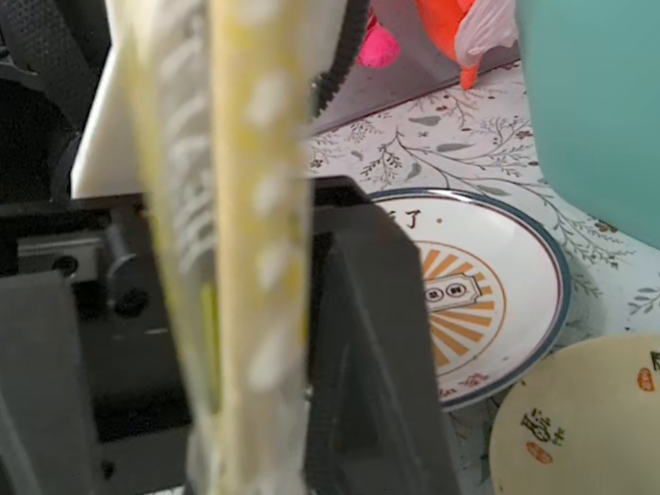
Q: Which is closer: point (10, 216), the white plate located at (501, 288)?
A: Point (10, 216).
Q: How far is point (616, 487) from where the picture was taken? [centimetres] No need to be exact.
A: 33 centimetres.
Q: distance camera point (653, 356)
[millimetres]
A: 372 millimetres.
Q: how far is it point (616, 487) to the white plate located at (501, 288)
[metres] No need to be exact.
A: 0.13 metres.
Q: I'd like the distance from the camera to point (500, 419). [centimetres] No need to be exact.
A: 35 centimetres.
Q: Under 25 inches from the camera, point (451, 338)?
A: Yes.
